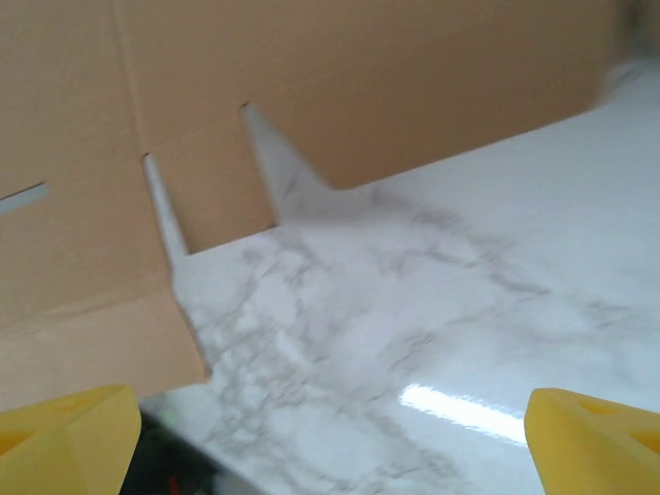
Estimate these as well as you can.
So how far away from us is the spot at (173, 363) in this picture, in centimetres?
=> The spot at (173, 363) sits about 18.0 cm away.
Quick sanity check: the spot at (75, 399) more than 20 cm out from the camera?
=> no
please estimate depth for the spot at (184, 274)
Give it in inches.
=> 17.7 in, roughly.
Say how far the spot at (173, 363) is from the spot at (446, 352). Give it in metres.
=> That's roughly 0.155 m.
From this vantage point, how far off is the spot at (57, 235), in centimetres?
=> Maybe 18.1 cm.
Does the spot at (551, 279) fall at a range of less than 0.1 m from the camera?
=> no
